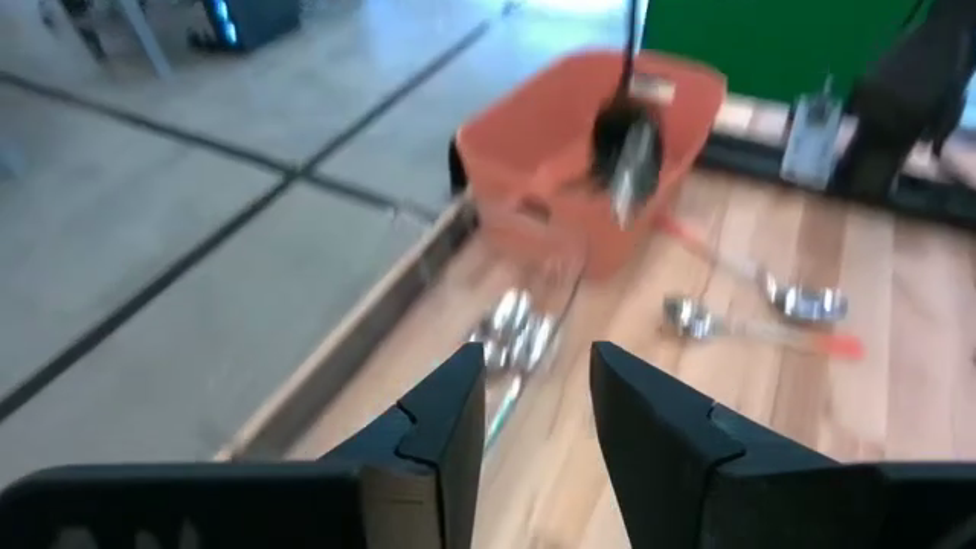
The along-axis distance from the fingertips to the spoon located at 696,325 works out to 11.7 inches.
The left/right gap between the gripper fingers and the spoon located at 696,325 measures 6.6 inches right.
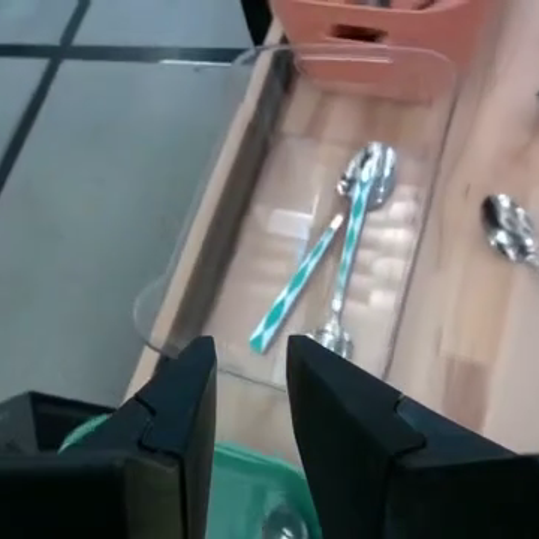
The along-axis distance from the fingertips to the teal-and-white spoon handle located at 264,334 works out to 10.4 inches.
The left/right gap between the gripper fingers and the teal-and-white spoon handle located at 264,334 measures 1.4 inches right.
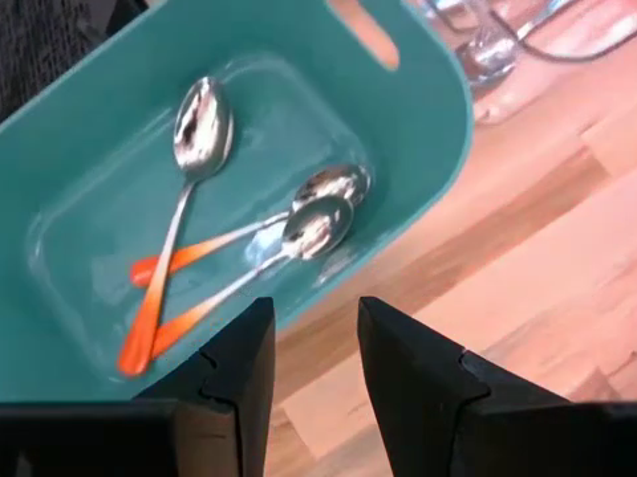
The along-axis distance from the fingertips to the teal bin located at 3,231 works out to 6.4 inches.
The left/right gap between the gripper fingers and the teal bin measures 7.3 inches left.
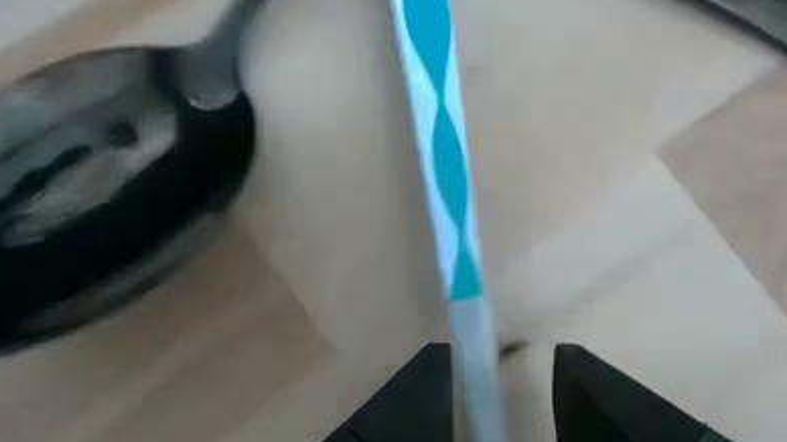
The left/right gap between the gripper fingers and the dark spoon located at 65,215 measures 2.6 inches left.
